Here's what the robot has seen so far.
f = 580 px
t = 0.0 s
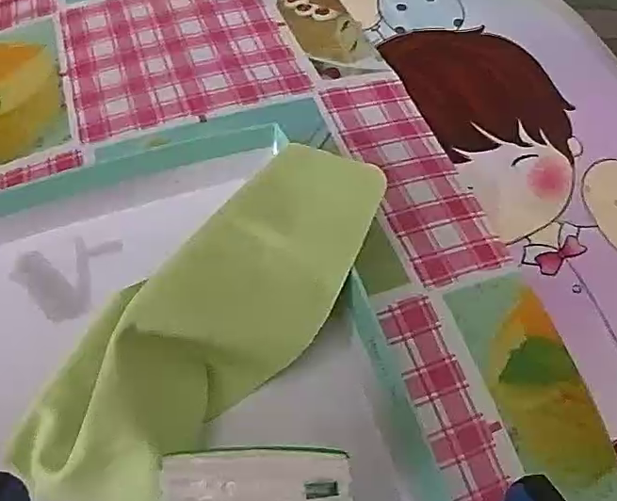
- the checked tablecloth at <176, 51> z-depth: 0.298 meters
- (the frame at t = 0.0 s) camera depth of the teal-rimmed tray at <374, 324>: 0.192 meters
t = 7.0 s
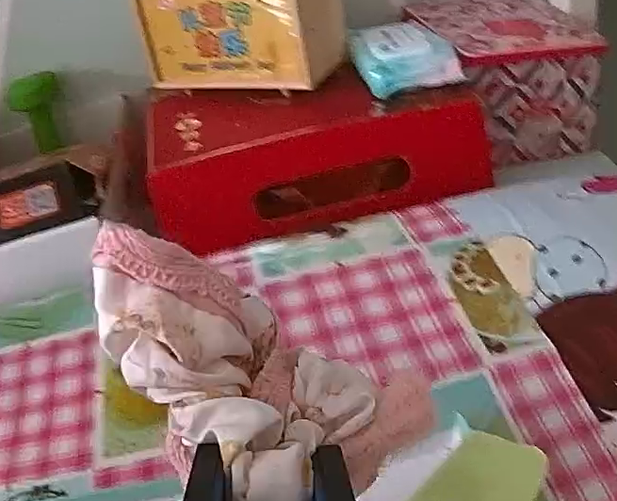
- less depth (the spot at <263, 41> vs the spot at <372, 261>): the spot at <372, 261>
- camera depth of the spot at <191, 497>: 0.091 meters
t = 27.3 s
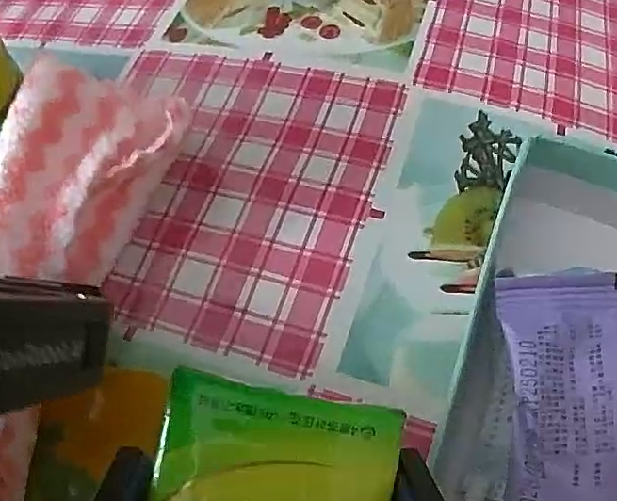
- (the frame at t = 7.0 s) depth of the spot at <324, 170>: 0.520 meters
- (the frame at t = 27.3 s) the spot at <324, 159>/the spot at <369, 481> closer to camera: the spot at <369, 481>
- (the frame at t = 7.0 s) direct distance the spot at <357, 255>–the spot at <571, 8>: 0.479 meters
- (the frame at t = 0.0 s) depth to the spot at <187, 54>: 0.297 meters
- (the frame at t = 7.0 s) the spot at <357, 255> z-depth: 0.419 meters
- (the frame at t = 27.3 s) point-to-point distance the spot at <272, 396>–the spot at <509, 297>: 0.069 meters
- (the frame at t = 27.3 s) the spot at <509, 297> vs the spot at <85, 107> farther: the spot at <85, 107>
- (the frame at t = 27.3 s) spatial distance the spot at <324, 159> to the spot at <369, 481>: 0.127 meters
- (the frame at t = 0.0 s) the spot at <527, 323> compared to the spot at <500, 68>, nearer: the spot at <527, 323>
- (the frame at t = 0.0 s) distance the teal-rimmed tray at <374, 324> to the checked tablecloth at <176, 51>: 0.195 meters
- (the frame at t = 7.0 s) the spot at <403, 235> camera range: 0.433 meters
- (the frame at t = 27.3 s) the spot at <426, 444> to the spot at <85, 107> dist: 0.150 meters
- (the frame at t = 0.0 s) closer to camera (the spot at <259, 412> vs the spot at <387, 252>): the spot at <259, 412>
